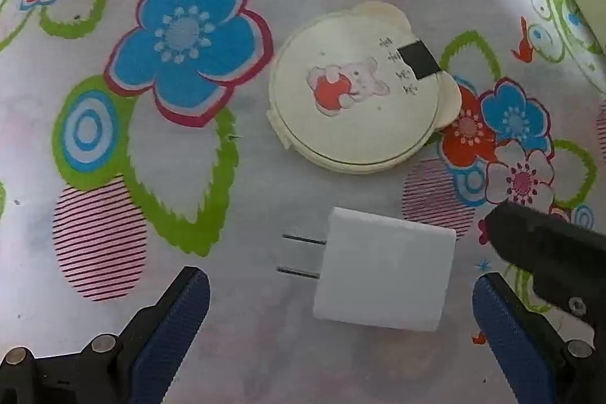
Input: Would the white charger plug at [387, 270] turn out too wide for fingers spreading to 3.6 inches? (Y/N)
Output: N
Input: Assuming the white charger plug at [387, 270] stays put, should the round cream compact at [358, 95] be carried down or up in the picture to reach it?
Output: down
